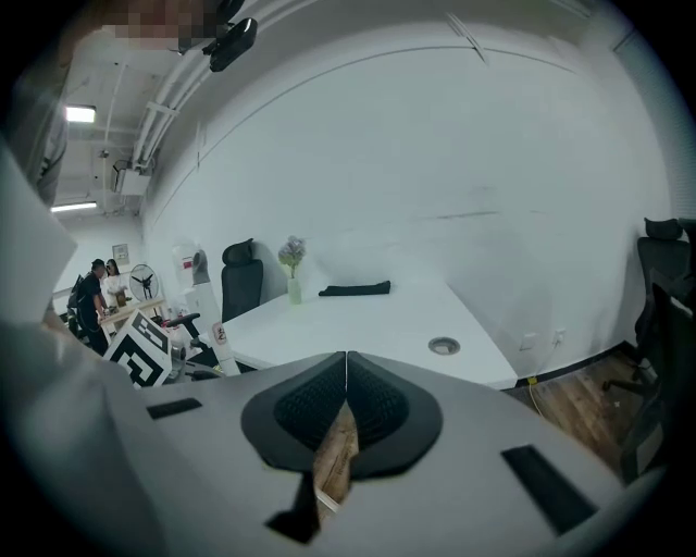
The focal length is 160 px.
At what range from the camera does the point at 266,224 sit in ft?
3.240

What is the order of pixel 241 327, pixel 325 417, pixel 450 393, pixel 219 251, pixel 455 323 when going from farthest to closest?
pixel 219 251 → pixel 241 327 → pixel 455 323 → pixel 325 417 → pixel 450 393

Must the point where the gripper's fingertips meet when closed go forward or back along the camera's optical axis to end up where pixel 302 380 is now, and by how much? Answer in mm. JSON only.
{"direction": "back", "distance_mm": 40}

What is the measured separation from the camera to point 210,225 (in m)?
1.213

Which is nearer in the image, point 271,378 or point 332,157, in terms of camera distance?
point 271,378

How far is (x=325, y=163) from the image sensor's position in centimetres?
78.4

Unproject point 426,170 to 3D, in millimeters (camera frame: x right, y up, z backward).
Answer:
(361, 487, -642)

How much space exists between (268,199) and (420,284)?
103.5 centimetres

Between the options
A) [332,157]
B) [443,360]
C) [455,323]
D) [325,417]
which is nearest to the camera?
[325,417]

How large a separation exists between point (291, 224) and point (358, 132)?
2.062ft

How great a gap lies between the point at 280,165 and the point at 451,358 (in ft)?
3.970

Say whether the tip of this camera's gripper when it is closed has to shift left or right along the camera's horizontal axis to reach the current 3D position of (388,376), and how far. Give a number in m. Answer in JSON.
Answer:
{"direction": "right", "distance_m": 0.026}

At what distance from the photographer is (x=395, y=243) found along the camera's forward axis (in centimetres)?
76.4

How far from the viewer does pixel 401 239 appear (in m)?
0.751

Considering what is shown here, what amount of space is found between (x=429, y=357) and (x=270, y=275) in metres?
1.050

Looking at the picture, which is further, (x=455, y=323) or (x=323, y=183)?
(x=323, y=183)

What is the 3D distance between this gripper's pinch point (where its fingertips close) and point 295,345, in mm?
353

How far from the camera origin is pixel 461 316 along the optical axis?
42.0 centimetres

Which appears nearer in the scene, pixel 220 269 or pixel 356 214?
pixel 356 214

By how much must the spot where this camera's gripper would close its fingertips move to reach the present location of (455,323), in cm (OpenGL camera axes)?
(29.3, -7.6, -28.3)

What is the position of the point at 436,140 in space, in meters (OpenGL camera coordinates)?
(0.413, 0.634, -0.591)

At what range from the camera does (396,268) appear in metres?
0.787

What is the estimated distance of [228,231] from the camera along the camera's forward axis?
44.51 inches

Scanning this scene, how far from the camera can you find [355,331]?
44.8 centimetres

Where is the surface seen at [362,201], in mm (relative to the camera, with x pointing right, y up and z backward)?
(70, 365, -771)

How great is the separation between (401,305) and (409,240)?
32.8cm

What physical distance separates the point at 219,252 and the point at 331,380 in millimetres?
1630
